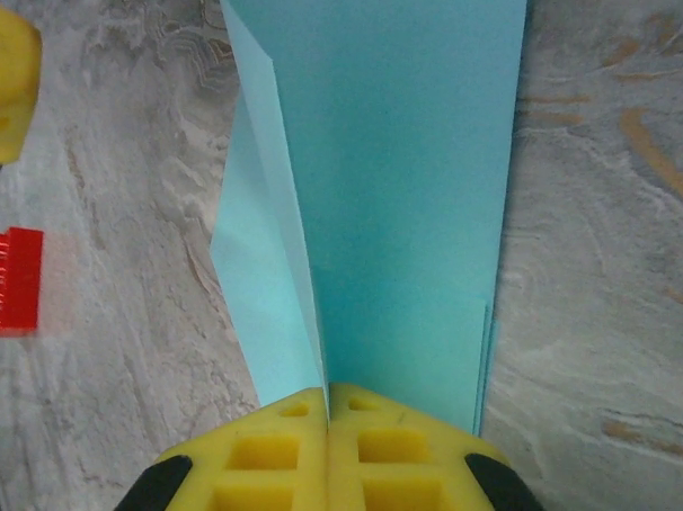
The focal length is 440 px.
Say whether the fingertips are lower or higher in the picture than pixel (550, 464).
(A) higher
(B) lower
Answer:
A
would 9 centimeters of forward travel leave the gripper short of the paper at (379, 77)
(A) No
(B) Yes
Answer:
A
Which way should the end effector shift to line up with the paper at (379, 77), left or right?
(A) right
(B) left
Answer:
A
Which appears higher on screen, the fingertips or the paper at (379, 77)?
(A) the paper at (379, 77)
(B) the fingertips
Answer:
A
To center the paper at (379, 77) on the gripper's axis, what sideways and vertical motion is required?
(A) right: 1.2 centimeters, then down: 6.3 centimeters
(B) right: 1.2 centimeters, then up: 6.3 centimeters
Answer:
B
